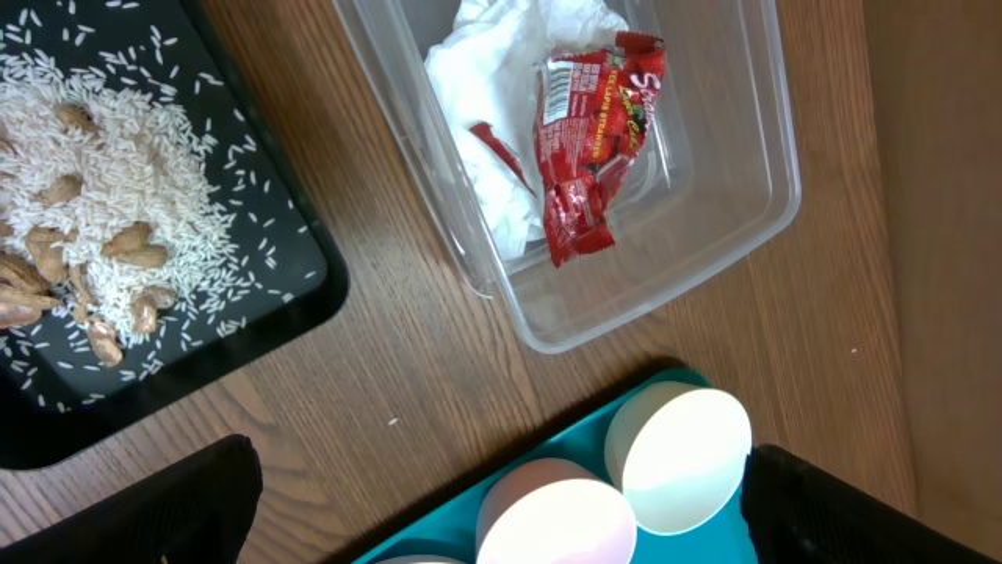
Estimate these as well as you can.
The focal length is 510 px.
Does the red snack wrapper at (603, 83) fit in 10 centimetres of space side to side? Yes
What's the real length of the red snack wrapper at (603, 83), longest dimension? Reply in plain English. close to 11.6 centimetres
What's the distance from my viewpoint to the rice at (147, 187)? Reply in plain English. It's 25.5 centimetres away.
